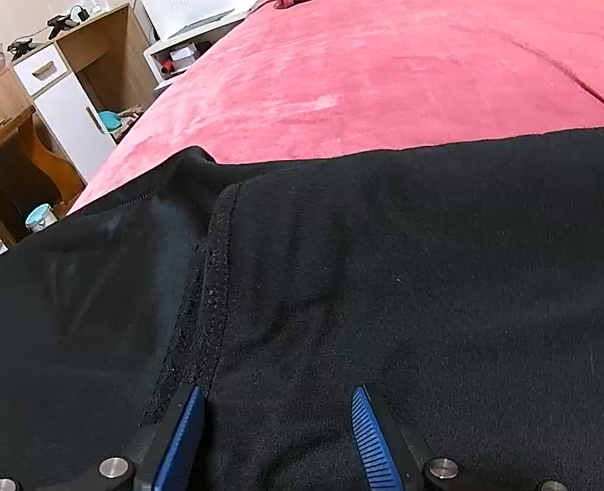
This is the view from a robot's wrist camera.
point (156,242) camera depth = 22.1 centimeters
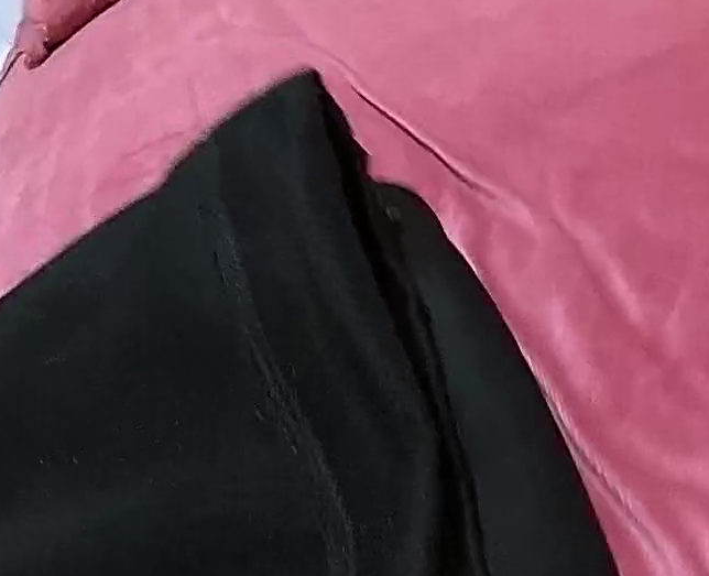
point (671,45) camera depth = 30.2 centimeters
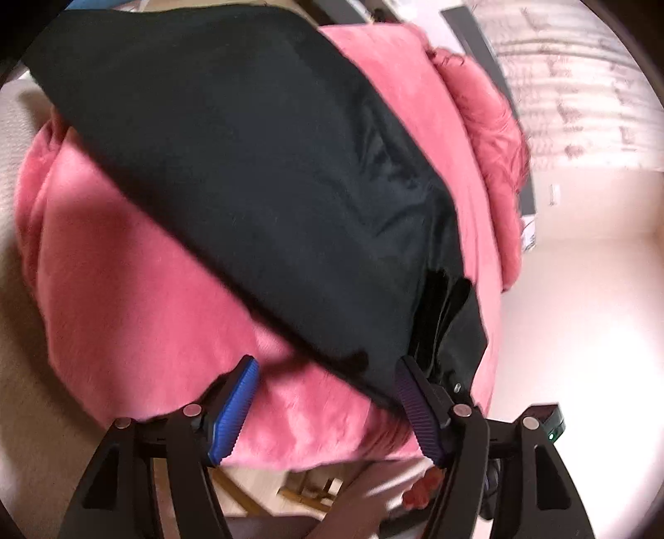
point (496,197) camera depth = 107.6 centimeters
